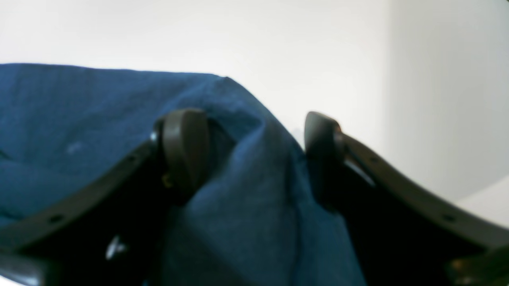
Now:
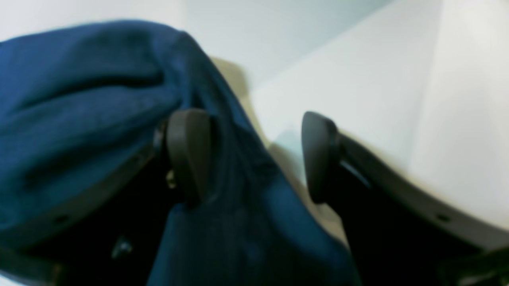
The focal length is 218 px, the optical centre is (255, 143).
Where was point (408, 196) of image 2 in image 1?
on the gripper
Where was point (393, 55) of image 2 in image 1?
out of view
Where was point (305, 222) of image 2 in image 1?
moved
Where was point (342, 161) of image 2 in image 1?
on the gripper
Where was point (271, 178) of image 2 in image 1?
moved
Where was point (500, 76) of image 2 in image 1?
out of view
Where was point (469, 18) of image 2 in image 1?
out of view
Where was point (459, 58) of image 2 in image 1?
out of view
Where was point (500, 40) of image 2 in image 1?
out of view
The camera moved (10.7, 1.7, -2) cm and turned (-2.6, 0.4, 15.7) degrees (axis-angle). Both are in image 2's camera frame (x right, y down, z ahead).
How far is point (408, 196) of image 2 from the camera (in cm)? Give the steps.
Same point in image 1: it moves with the camera, so can't triangulate
Depth ~ 5.9 cm
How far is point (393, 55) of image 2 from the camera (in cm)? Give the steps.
Same point in image 1: out of view, so can't triangulate
Depth ~ 12.8 cm
